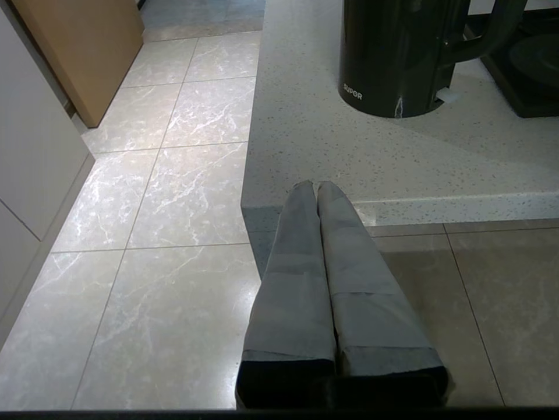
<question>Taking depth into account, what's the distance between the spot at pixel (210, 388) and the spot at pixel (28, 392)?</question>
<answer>About 571 mm.</answer>
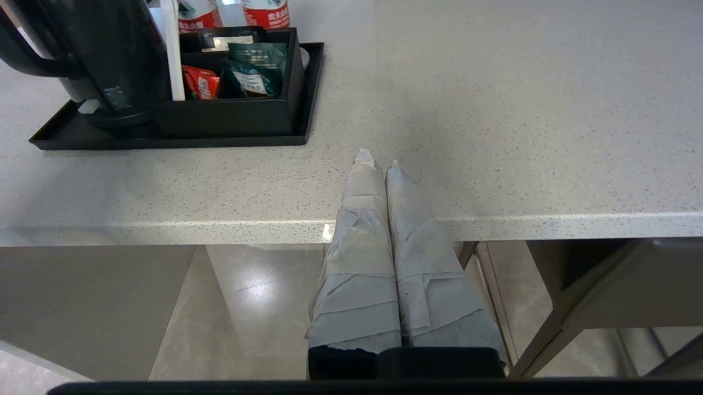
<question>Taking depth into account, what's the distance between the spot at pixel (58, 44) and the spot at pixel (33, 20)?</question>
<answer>About 25 mm.</answer>
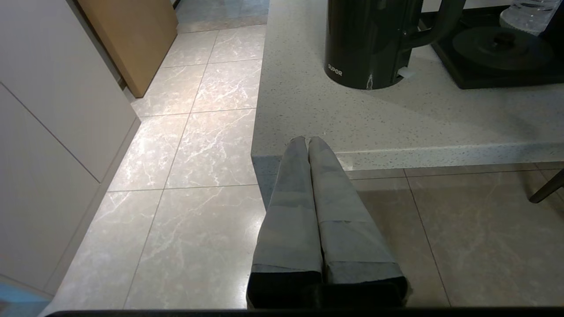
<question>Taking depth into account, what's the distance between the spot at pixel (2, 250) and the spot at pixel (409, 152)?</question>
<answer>About 1340 mm.</answer>
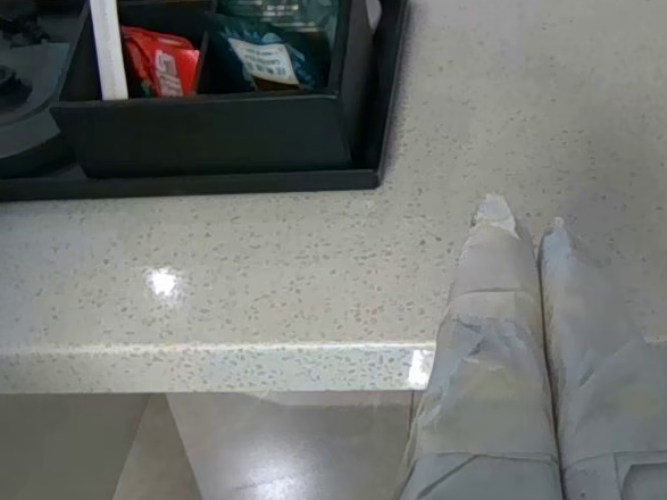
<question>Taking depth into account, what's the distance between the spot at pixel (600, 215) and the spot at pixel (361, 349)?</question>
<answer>About 155 mm.</answer>
